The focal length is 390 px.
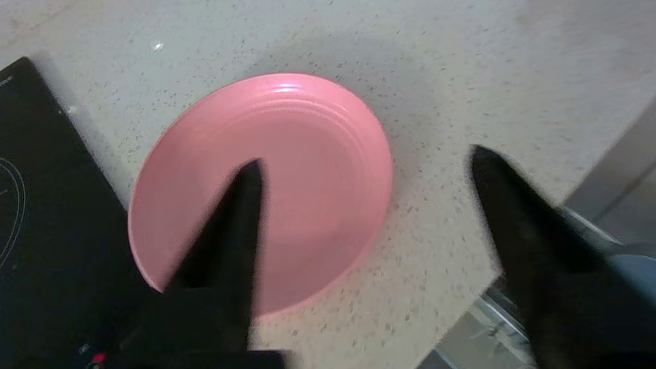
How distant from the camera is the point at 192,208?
0.313 meters

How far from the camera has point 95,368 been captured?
10.50 inches

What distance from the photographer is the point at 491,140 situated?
31.0cm

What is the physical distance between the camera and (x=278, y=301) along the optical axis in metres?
0.251
